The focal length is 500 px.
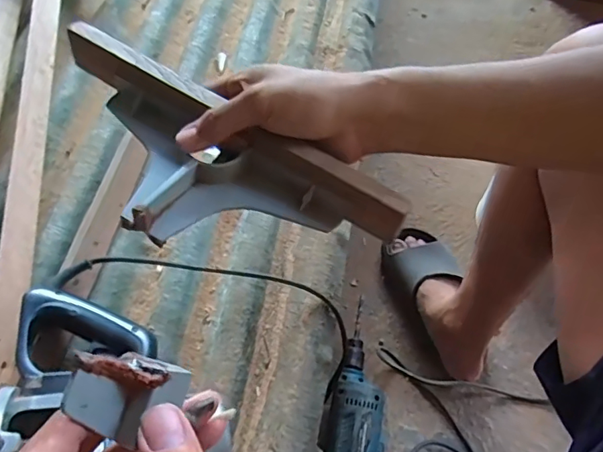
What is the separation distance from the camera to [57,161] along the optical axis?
0.73 m

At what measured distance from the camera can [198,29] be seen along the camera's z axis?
0.87 metres

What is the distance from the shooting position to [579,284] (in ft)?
1.62

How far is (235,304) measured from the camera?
62.6 cm

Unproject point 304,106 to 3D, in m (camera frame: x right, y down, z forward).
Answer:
(0.002, -0.084, 0.357)

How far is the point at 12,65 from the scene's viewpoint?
78.1cm

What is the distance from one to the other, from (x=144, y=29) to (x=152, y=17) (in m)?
0.03

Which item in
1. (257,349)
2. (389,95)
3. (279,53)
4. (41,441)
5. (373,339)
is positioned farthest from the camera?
(279,53)

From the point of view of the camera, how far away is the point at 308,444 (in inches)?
22.24

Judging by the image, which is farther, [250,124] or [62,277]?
[62,277]

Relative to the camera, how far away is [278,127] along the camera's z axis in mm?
367

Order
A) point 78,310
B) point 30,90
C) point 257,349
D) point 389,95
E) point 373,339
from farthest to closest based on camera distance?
1. point 373,339
2. point 30,90
3. point 257,349
4. point 78,310
5. point 389,95

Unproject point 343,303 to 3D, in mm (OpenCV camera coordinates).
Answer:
(72, 132, 852)

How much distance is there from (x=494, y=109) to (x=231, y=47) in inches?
24.94

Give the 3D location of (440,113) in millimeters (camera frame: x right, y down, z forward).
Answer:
(100, -81, 364)

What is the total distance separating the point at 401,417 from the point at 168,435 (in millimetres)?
623

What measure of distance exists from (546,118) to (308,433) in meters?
0.41

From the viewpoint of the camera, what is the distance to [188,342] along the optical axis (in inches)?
24.42

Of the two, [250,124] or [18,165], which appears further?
[18,165]

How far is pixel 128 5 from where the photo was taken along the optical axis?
2.988 feet

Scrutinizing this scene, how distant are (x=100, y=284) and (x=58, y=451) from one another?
1.518 feet

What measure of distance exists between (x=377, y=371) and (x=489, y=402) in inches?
6.95

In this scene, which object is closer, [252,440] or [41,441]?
[41,441]
